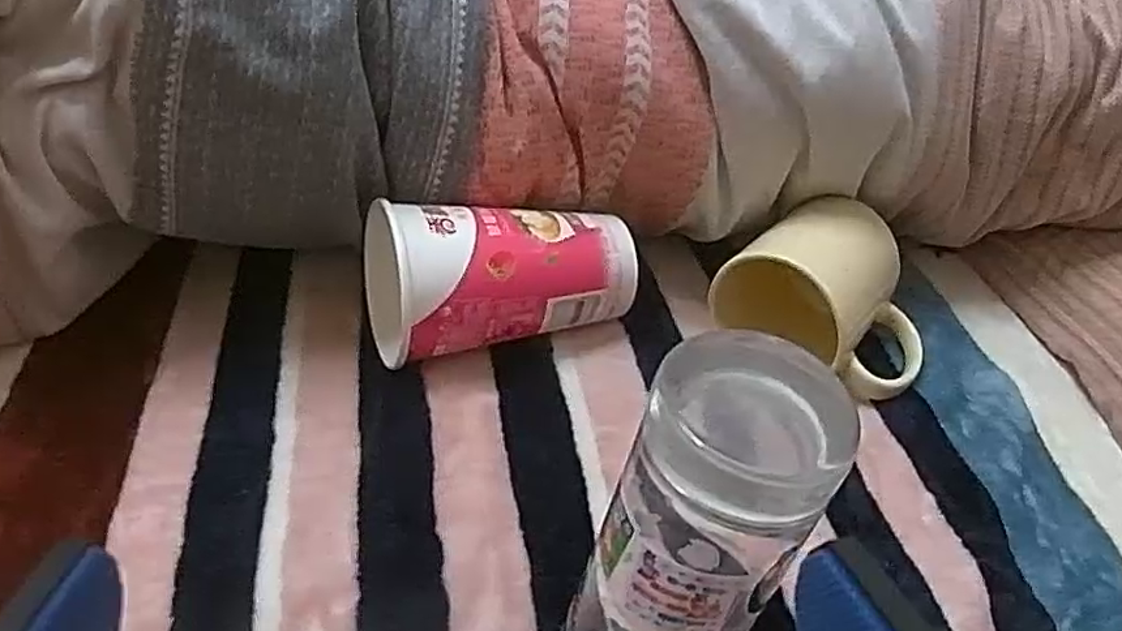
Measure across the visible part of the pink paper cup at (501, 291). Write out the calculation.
Physical span ≈ 6.3 cm
Edge pixels: (501, 209), (501, 342)
Span in pixels = 342 - 209 = 133 px
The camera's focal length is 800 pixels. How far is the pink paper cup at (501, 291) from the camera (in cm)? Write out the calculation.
Distance from the camera = focal length * physical span / span in pixels = 800 * 6.3 / 133 = 37.9 cm
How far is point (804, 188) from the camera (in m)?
0.412
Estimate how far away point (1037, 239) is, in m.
0.433
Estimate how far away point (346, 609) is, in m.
0.281
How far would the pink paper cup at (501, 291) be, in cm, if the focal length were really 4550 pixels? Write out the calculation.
Distance from the camera = focal length * physical span / span in pixels = 4550 * 6.3 / 133 = 215.5 cm
